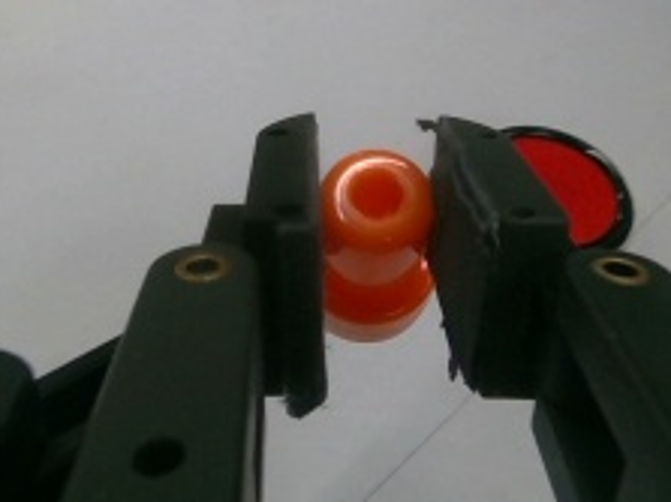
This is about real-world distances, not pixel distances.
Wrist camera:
The spot at (x=215, y=281) lies at a distance from the spot at (x=115, y=302) of about 0.16 m.
Of the spot at (x=170, y=323) and the spot at (x=115, y=302), the lower depth value goes to the spot at (x=170, y=323).
The distance between the camera and the spot at (x=371, y=97) comes out to 0.29 m.
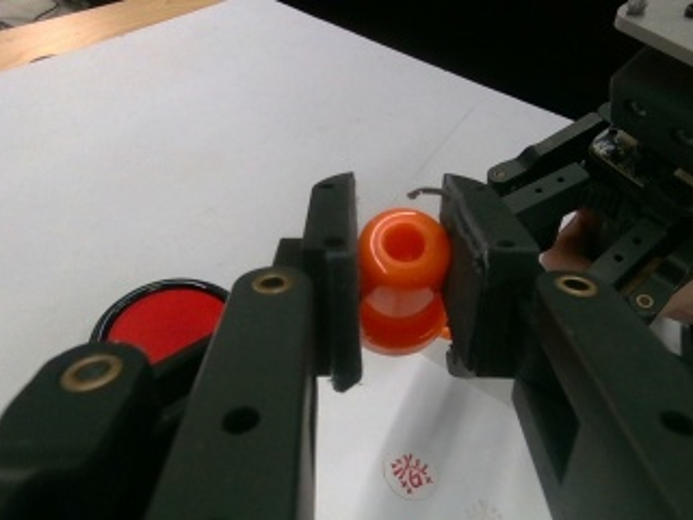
The spot at (x=395, y=33) lies at a distance from the spot at (x=70, y=256) of about 0.52 m.
Of the spot at (x=453, y=486) and the spot at (x=395, y=33), the lower depth value goes to the spot at (x=453, y=486).
The distance between the camera and the spot at (x=70, y=256) comes out to 0.25 m.
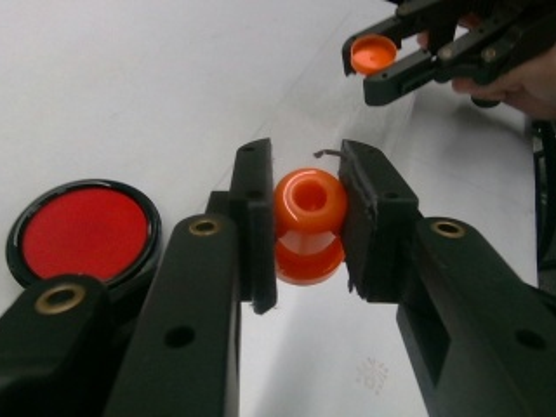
The spot at (x=330, y=327) lies at a distance from the spot at (x=191, y=73) of about 0.21 m.
Of the spot at (x=23, y=94) and the spot at (x=125, y=306), the lower depth value goes to the spot at (x=125, y=306).
The distance between the camera and the spot at (x=252, y=103) comes out to 0.28 m.
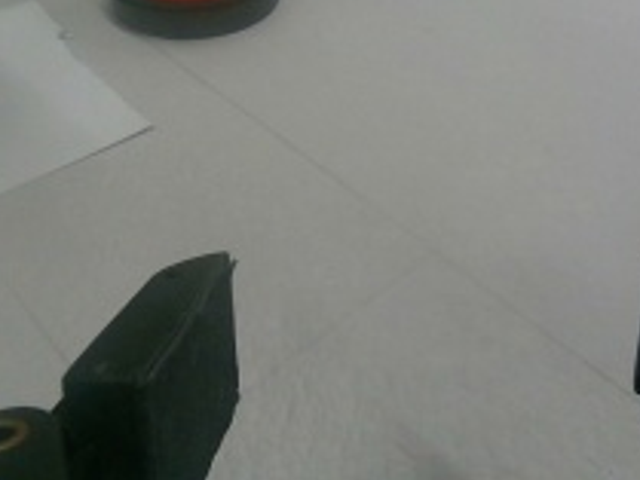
The spot at (x=402, y=429) lies at a distance from the spot at (x=142, y=22) of about 0.19 m.
Of the spot at (x=555, y=457) and the spot at (x=99, y=25), the lower depth value goes to the spot at (x=555, y=457).
The distance between the camera and the spot at (x=402, y=429) comes out to 0.15 m.
